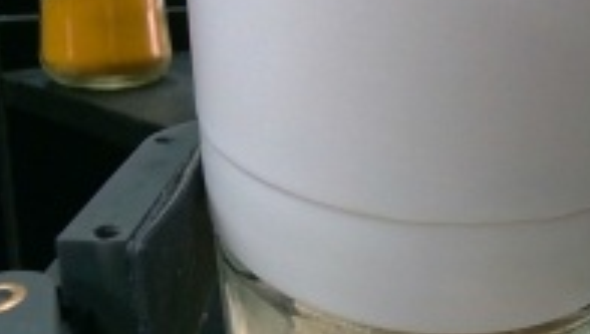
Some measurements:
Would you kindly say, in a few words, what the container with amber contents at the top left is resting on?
A dark, flat surface
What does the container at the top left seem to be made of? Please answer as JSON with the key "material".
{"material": "glass"}
how far past the point at 588,179 is the point at 142,58, depth-wise
23.4 centimeters.
Please tell me the depth of the jar at 440,136 as seen from the camera.
5.8 centimeters.
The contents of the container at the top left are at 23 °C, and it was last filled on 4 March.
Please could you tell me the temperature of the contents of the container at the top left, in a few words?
23 °C
Would you say the point at 133,242 lies more than 10 centimeters from where the camera is?
No.
Tell me the distance from the viewpoint to the point at 537,290.
6.8 centimeters.
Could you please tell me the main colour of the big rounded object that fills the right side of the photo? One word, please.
White
